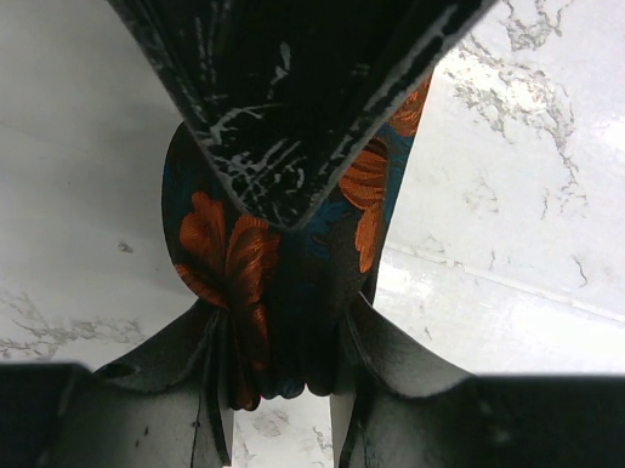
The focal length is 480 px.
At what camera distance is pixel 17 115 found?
0.449ft

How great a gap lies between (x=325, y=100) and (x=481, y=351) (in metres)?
0.15

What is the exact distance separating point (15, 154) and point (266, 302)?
9.7cm

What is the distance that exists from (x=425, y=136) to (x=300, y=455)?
129 mm

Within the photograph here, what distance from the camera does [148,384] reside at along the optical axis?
0.223ft

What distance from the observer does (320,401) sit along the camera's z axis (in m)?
0.18

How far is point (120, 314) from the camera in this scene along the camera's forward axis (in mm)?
160

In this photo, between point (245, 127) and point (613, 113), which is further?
point (613, 113)

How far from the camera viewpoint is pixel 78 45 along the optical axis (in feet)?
0.44

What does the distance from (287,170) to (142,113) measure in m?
0.09

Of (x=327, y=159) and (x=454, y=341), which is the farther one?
(x=454, y=341)

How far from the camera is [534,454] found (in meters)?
0.03

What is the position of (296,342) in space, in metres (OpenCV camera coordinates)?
(-0.004, 0.024, 0.105)

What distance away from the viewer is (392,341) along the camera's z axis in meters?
0.09

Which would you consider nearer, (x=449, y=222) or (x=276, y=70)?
(x=276, y=70)

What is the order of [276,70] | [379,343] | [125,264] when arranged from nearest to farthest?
[276,70]
[379,343]
[125,264]

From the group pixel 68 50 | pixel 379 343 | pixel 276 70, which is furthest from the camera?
pixel 68 50

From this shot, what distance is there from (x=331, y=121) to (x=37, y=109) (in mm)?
112

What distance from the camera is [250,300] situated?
4.04 inches

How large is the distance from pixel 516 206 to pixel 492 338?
5.1cm

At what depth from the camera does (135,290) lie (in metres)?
0.16

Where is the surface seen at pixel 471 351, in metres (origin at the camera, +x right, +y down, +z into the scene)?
(0.060, 0.044, 0.184)

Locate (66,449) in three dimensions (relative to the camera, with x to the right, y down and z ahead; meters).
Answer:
(-0.019, 0.016, 0.036)
